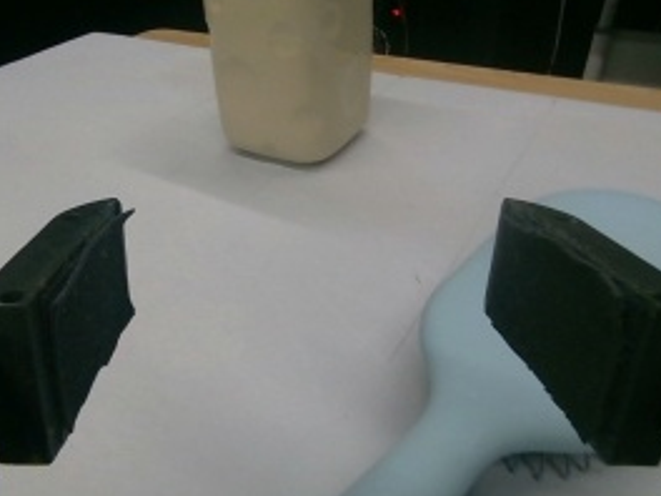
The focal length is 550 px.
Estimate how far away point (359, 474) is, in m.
0.170
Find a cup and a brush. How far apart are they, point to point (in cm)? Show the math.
Cup: at (289, 1), depth: about 27.4 cm
Brush: at (491, 417), depth: about 14.7 cm
Difference in the image plane: about 17.1 cm
Depth difference = 27.4 - 14.7 = 12.7 cm
Straight-line distance = sqrt(difference in the image plane^2 + depth difference^2) = sqrt(17.1^2 + 12.7^2) = 21.3 cm
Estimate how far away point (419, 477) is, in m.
0.139
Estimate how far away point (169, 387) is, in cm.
20.5
